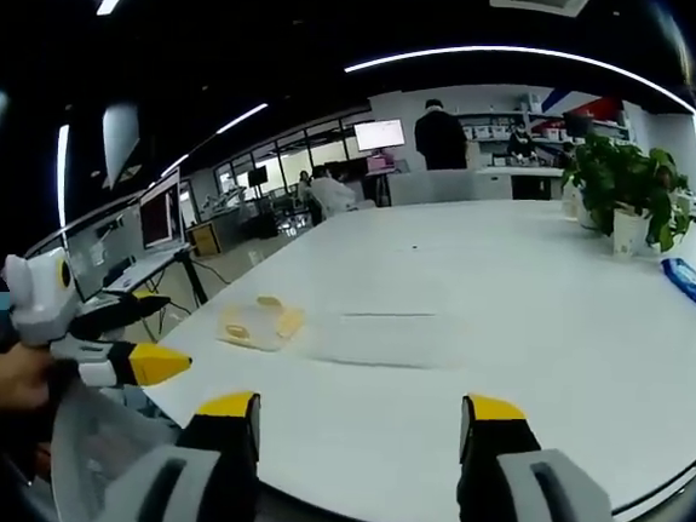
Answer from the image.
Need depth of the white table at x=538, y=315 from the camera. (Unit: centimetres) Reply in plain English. From the viewpoint of this photo, the white table at x=538, y=315 is 29.1 centimetres away.
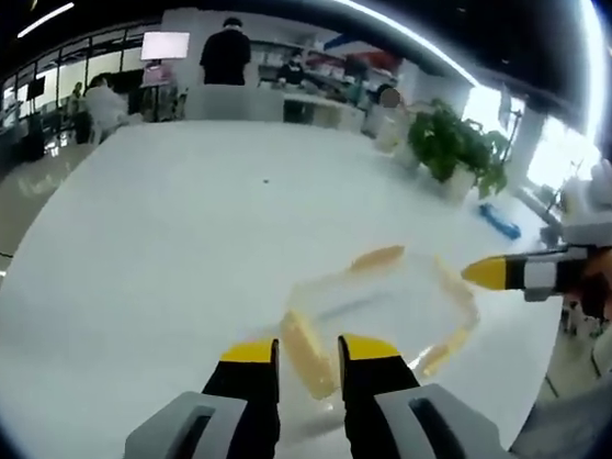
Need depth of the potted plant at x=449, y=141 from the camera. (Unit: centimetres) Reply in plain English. From the viewpoint of this photo, the potted plant at x=449, y=141 is 53.9 centimetres away.
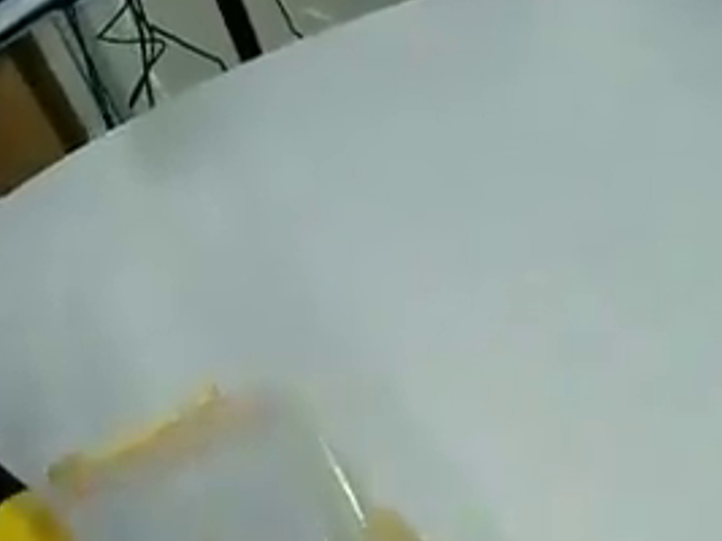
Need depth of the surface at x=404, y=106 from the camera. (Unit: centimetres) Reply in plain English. From the viewpoint of this photo, the surface at x=404, y=106 is 39.4 centimetres away.
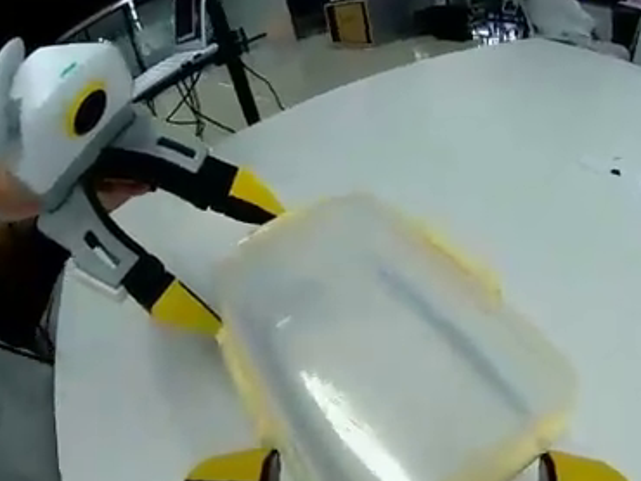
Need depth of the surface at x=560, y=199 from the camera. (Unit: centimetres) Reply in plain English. From the viewpoint of this photo, the surface at x=560, y=199 is 26.8 centimetres away.
